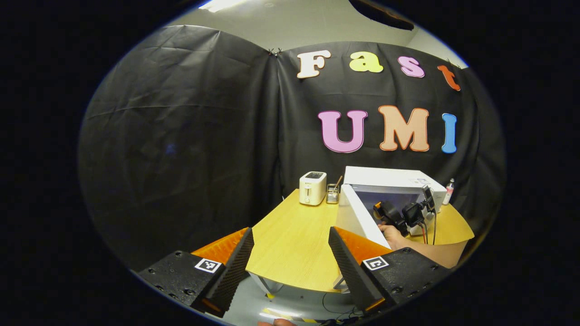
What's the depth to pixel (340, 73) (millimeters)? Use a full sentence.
The depth of pixel (340, 73) is 726 millimeters.
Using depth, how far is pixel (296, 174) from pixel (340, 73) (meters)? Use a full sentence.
Pixel (296, 174) and pixel (340, 73) are 0.845 meters apart.
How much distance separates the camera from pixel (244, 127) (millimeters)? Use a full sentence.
The camera sees pixel (244, 127) at a depth of 679 millimeters.
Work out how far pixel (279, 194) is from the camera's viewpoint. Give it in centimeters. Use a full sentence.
Pixel (279, 194) appears at a camera distance of 101.1 centimeters.
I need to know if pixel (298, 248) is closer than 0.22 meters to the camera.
Nope
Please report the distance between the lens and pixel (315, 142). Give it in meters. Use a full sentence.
Looking through the camera, pixel (315, 142) is about 0.902 meters away.
